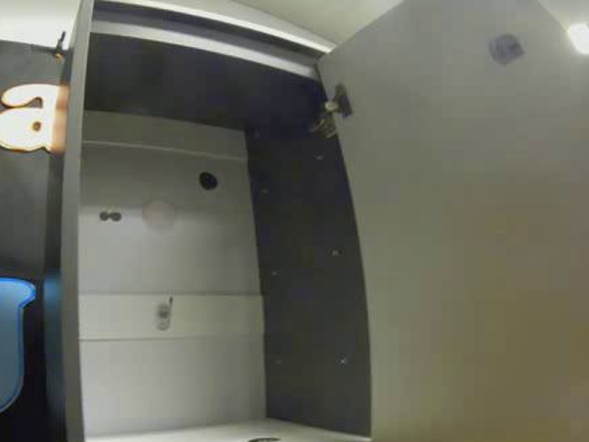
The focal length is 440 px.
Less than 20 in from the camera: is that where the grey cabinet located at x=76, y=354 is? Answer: Yes.
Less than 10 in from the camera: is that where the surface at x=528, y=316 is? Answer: No.
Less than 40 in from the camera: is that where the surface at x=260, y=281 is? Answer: Yes.
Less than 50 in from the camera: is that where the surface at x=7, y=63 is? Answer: Yes.
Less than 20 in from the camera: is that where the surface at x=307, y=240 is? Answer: No.
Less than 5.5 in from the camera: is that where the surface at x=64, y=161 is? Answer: No.
